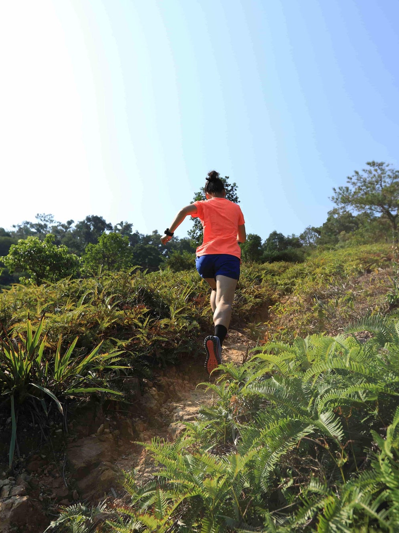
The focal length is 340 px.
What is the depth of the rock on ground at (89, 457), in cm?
222.1
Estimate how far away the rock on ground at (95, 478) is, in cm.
203.7
